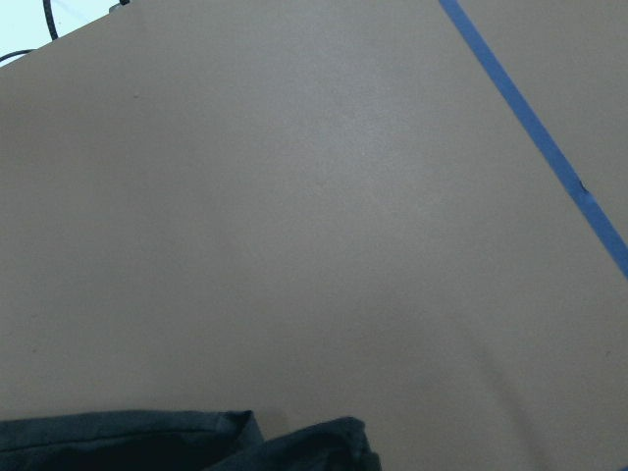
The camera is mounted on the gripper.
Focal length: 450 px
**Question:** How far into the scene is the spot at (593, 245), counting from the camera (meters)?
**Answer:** 0.244 m

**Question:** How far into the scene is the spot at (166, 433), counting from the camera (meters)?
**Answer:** 0.242 m

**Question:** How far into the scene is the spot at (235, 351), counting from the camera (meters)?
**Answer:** 0.255 m

